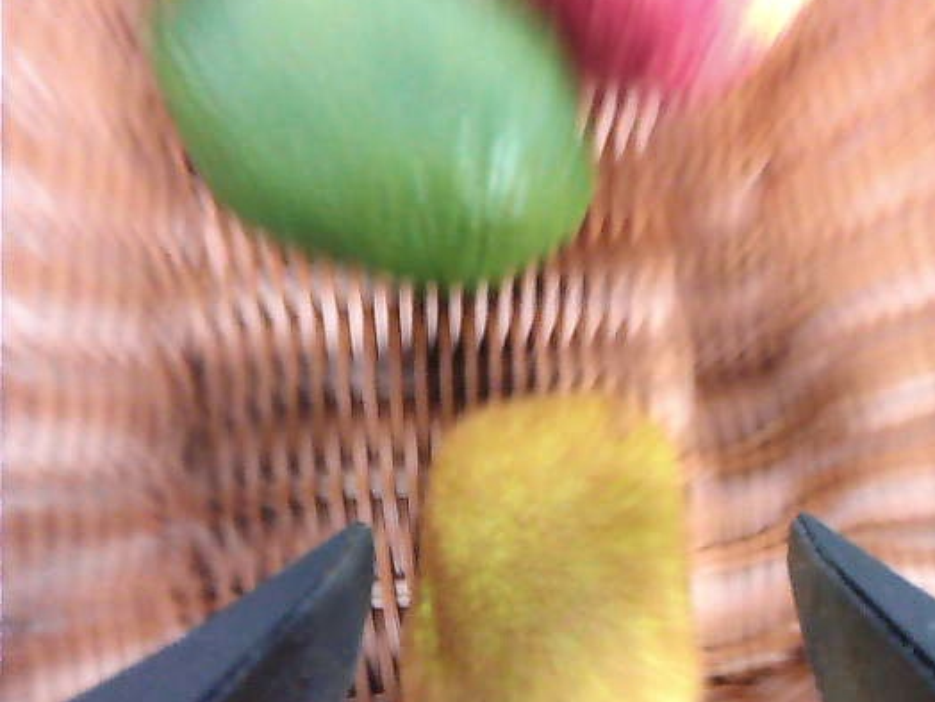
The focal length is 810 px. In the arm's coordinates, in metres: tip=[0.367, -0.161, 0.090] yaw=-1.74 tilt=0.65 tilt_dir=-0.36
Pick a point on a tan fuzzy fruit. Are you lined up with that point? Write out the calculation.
Tan fuzzy fruit: pixel (555, 590)
Going straight down, the gripper lands at: (575, 547)
Offset right in the image ≈ -0.003 m
Offset up in the image ≈ -0.007 m
Image right, in the arm's axes = (cos(yaw), sin(yaw)) = (cos(-1.74), sin(-1.74)) = (-0.168, -0.986)
Image up, in the arm's axes = (-sin(yaw), cos(yaw)) = (0.986, -0.168)
Move = offset right × image right + offset up × image up = -0.003 × (-0.168, -0.986) + (-0.007) × (0.986, -0.168) = (-0.006, 0.004) m
New position = tip + move = (0.367, -0.161) + (-0.006, 0.004) = (0.361, -0.157) m
Distance to move = √((-0.006)² + 0.004²) = 0.007 m
Lined up (within 0.02 m)? 0.007 < 0.02, so yes
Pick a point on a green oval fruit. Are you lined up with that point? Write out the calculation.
Green oval fruit: pixel (375, 115)
Going straight down, the gripper lands at: (575, 547)
Offset right in the image ≈ -0.035 m
Offset up in the image ≈ 0.071 m
Image right, in the arm's axes = (cos(yaw), sin(yaw)) = (cos(-1.74), sin(-1.74)) = (-0.168, -0.986)
Image up, in the arm's axes = (-sin(yaw), cos(yaw)) = (0.986, -0.168)
Move = offset right × image right + offset up × image up = -0.035 × (-0.168, -0.986) + 0.071 × (0.986, -0.168) = (0.076, 0.023) m
New position = tip + move = (0.367, -0.161) + (0.076, 0.023) = (0.443, -0.138) m
Distance to move = √(0.076² + 0.023²) = 0.079 m
Lined up (within 0.02 m)? 0.079 ≥ 0.02, so no
